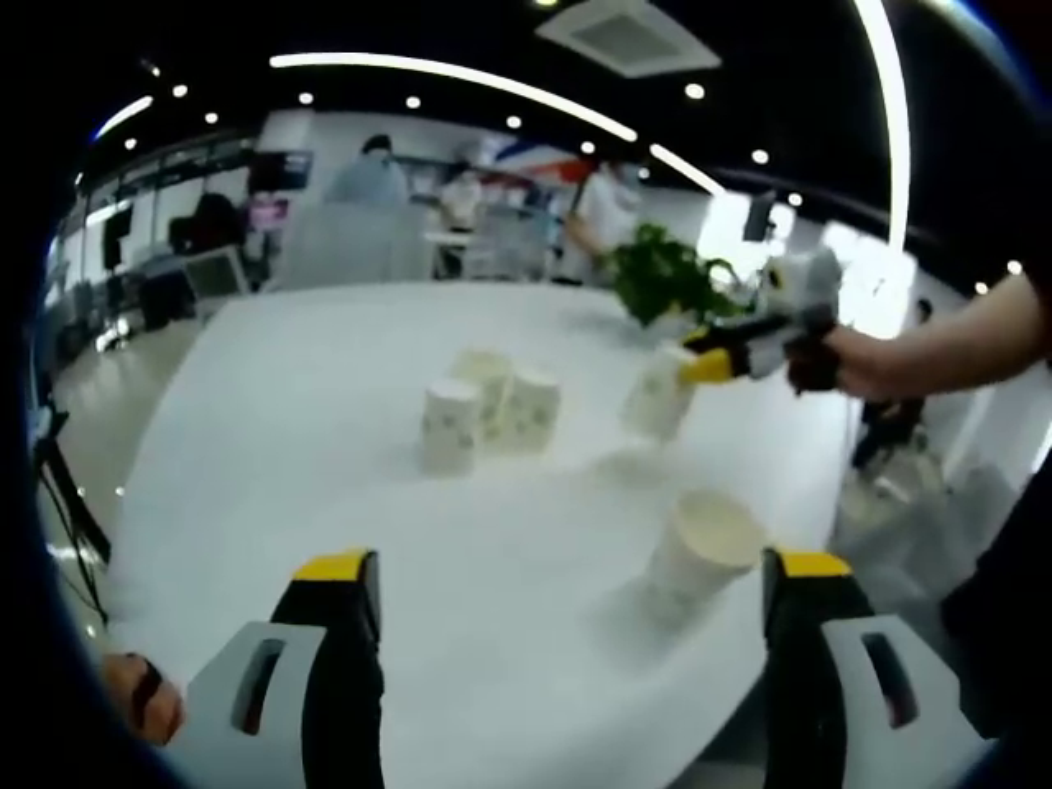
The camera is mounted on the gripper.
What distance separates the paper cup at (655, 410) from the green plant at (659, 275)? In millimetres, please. 516
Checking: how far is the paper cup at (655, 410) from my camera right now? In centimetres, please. 32.8
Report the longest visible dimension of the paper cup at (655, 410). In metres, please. 0.091
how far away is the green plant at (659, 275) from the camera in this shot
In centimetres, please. 73.1
